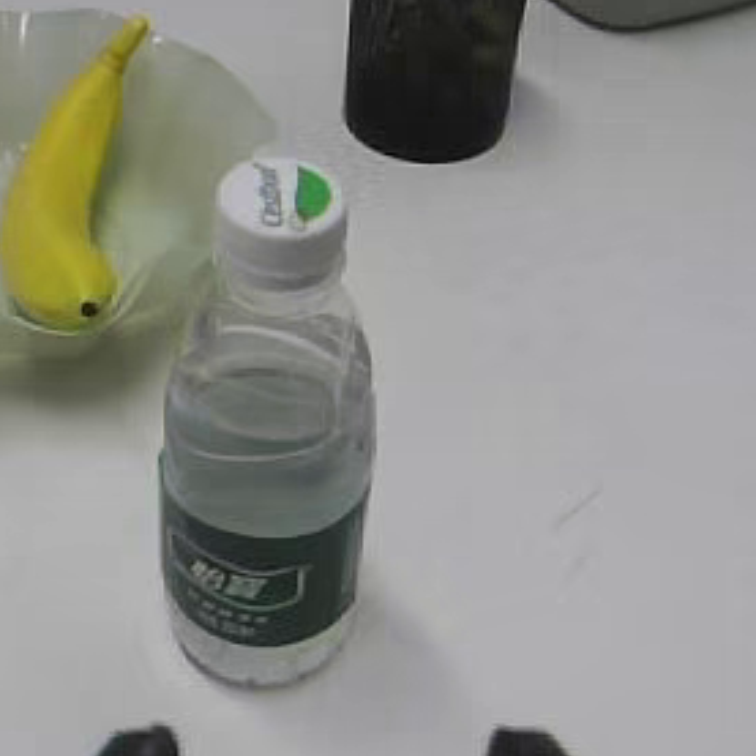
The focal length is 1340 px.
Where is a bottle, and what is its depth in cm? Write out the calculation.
Location: (271, 408)
Opposite edges: (165, 423), (372, 423)
Span in pixels = 372 − 165 = 207 px
Physical span ≈ 5.4 cm
Distance from the camera = focal length × physical span ÷ span in pixels = 1340 × 5.4 ÷ 207 = 35.0 cm
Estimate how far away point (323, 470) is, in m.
0.348
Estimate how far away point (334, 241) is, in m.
0.312
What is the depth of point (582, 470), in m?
0.485
